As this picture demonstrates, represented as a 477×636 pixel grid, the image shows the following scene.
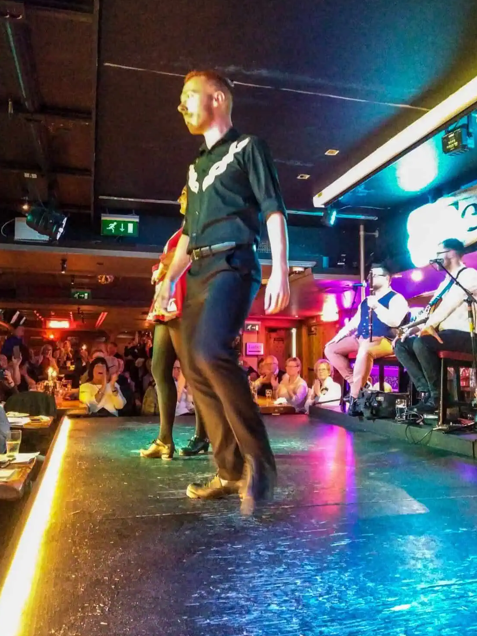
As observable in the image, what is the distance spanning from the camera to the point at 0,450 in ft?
10.5

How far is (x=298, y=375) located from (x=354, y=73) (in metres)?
3.76

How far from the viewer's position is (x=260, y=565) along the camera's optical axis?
1.16 meters

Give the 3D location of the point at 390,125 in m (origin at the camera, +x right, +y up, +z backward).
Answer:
(1.44, 1.83, -4.86)

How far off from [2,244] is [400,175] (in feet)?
18.3

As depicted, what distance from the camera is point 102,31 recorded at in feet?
11.5

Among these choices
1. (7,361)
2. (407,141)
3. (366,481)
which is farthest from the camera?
(7,361)

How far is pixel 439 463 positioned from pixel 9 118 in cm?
487

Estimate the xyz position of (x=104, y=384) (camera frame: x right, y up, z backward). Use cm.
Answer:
(-160, -79, -617)

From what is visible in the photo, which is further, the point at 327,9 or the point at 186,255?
the point at 327,9

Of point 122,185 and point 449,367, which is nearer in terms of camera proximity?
point 449,367

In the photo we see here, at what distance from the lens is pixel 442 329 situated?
12.3 feet

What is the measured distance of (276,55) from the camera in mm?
3754

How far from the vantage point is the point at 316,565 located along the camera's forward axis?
1.17 metres

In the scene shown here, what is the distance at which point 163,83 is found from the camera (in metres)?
4.17

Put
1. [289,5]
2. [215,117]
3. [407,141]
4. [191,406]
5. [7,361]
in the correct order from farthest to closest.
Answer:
[7,361]
[191,406]
[407,141]
[289,5]
[215,117]

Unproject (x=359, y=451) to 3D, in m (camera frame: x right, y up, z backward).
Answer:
(0.67, -0.74, -2.86)

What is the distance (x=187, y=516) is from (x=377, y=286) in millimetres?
4073

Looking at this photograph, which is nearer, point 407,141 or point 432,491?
point 432,491

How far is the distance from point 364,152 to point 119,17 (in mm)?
3039

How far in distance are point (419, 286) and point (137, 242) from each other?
437 cm

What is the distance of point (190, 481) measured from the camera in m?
2.00

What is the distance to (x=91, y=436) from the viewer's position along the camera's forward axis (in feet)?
11.1
